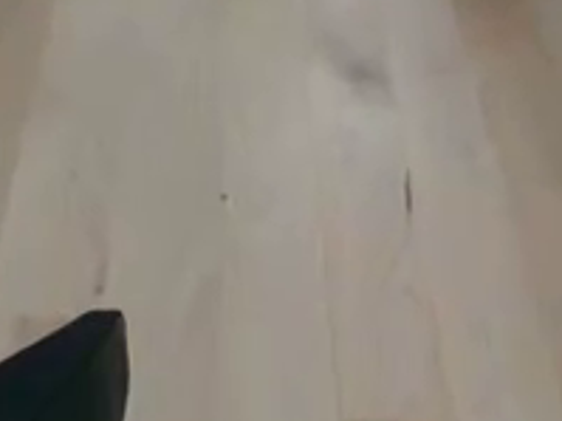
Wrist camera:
**Question:** Compute the depth of the spot at pixel <286, 91> in camera coordinates.
A: 28.2 inches
B: 19.0 inches
**Answer:** B

**Question:** Where along the depth axis is the spot at pixel <261, 385>, counting from the camera?
A: 29.6 inches
B: 14.2 inches
**Answer:** B

**Question:** If I'm looking through this camera, how far away is the spot at pixel <458, 103>?
A: 12.8 inches
B: 19.4 inches
**Answer:** B

**Question:** Looking at this photo, what's the depth of the spot at pixel <173, 117>?
A: 7.6 inches
B: 11.7 inches
C: 18.1 inches
**Answer:** C

**Question:** How far away from the viewer does the spot at pixel <43, 105> sit?
A: 37.8 inches
B: 17.9 inches
C: 4.0 inches
D: 8.5 inches
**Answer:** B

**Question:** Which one is deeper in the image, the spot at pixel <162, 21> or the spot at pixel <453, 221>?
A: the spot at pixel <453, 221>
B: the spot at pixel <162, 21>
**Answer:** B

**Question:** Checking: how far is the spot at pixel <453, 221> from the spot at pixel <162, 21>?
A: 1.7 inches
B: 2.8 inches
C: 7.9 inches
D: 4.7 inches
**Answer:** C

